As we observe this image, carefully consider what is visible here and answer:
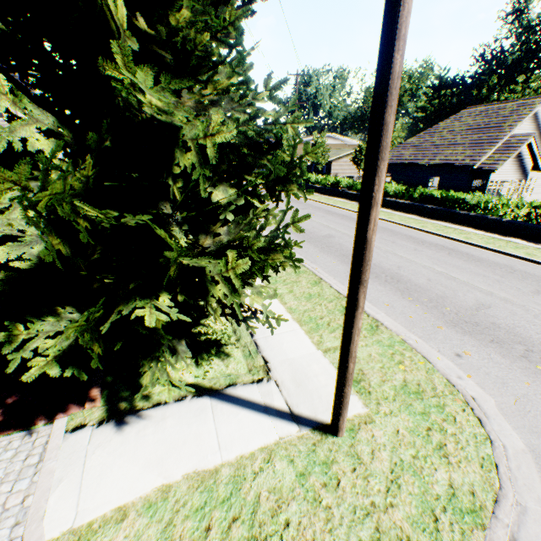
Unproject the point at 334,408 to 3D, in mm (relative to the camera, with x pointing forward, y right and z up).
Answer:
(3752, 885, -1917)

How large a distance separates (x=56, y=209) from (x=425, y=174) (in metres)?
25.3

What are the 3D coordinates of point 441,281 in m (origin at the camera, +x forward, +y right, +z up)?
(9.07, 5.74, -0.38)

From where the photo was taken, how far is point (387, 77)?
2238mm

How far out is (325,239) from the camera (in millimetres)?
13711

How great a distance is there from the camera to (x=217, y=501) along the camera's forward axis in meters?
3.15

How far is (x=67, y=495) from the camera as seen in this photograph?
10.5 ft

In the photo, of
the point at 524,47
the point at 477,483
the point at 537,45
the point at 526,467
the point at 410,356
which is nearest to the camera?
the point at 477,483

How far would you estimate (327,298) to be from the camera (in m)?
7.72

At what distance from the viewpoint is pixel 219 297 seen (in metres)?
4.32

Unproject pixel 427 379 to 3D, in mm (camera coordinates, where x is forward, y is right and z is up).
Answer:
(4902, 2842, -1984)

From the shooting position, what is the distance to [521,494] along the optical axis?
3.31 meters

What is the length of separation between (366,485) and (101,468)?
335 centimetres

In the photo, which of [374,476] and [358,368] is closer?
[374,476]

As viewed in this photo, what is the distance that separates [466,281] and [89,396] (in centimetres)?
1082

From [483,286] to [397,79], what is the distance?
9.01 meters

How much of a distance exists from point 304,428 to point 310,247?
30.5ft

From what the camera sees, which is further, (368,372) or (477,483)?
(368,372)

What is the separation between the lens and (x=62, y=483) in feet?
10.9

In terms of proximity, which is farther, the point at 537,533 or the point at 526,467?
the point at 526,467

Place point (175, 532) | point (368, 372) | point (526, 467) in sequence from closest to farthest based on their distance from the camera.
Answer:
1. point (175, 532)
2. point (526, 467)
3. point (368, 372)

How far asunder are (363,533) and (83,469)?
3.45 m

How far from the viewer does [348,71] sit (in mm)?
67312
